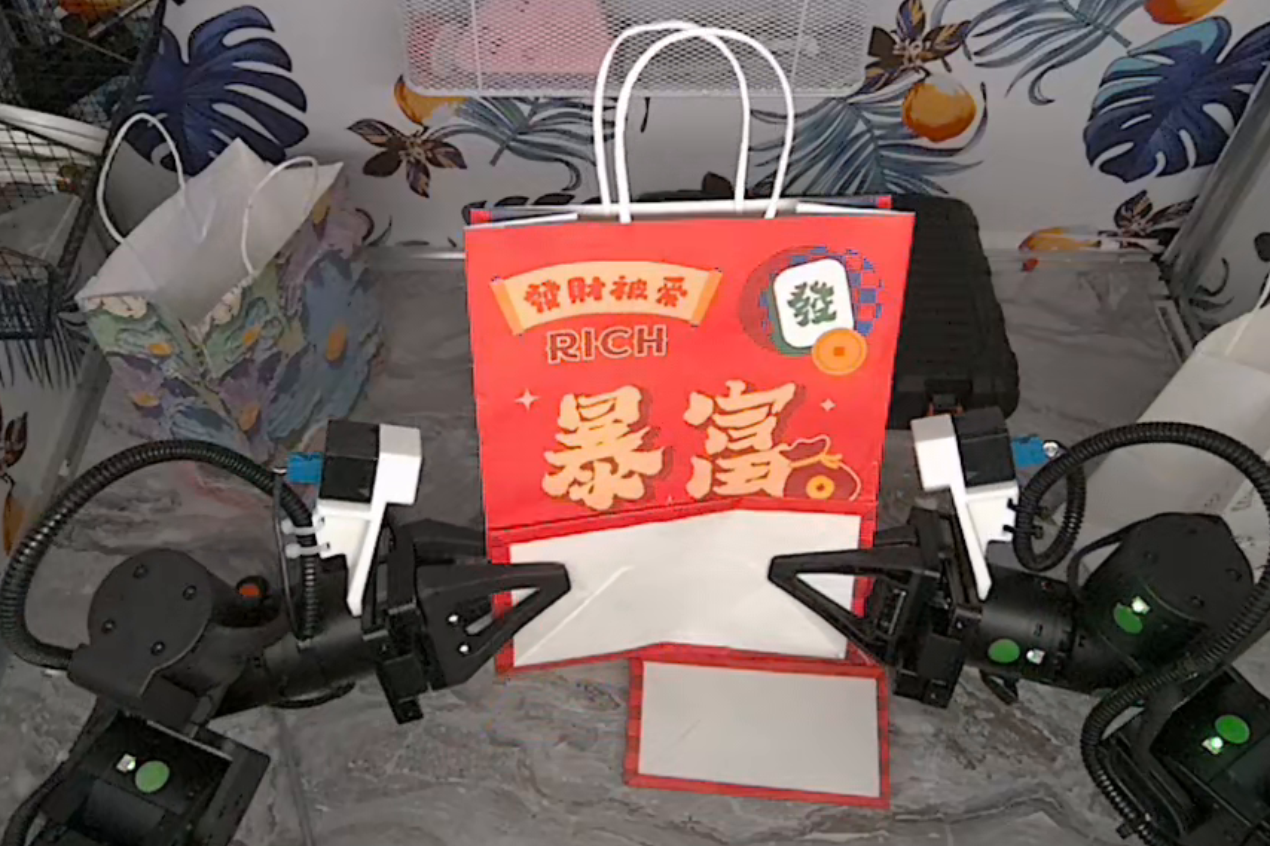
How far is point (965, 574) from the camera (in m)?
0.581
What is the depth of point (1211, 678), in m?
0.513
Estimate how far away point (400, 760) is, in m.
0.892
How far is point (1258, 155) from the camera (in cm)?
110.5
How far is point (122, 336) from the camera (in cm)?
87.4
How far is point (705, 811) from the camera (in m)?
0.867
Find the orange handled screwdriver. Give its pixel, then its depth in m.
(286, 733), 0.906 m
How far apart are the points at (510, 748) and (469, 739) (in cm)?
3.5
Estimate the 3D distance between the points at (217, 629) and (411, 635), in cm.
9.5
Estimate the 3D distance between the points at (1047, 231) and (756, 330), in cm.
85.1
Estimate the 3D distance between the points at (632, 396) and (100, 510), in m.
0.691
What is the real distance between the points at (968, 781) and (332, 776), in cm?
50.6
